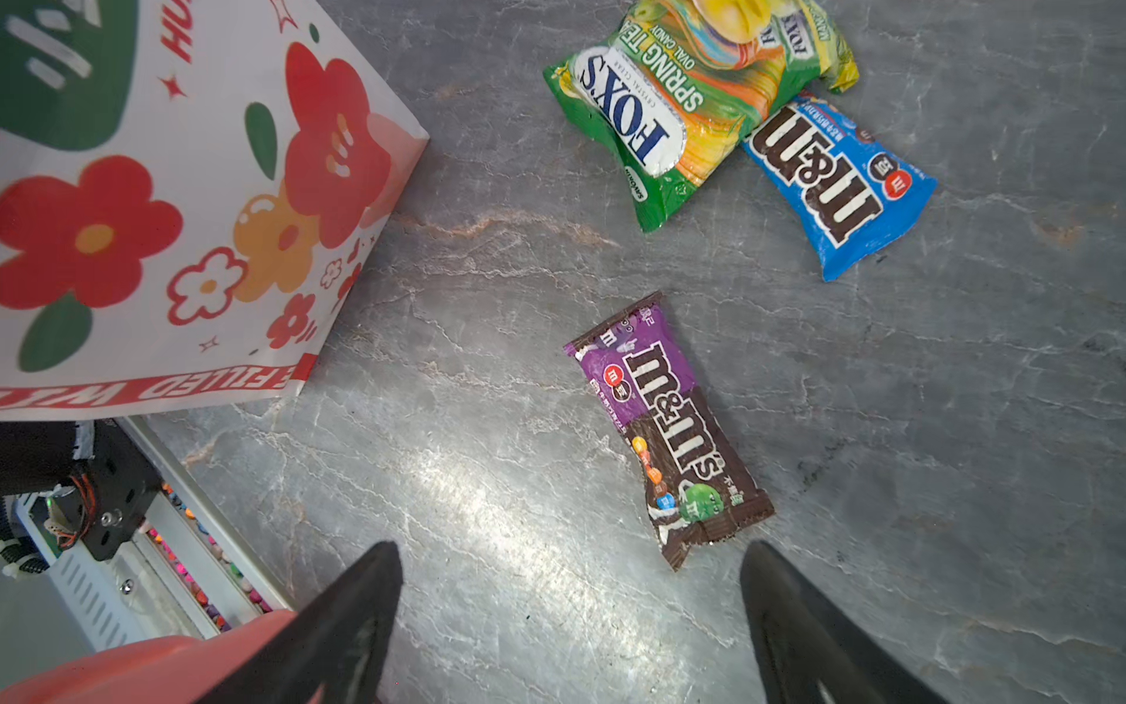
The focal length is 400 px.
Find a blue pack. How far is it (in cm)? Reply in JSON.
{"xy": [858, 194], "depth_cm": 19.8}
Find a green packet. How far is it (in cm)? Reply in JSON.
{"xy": [698, 67], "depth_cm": 21.1}
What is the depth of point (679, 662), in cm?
20.4
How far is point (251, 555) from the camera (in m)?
0.283
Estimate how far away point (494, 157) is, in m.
0.286
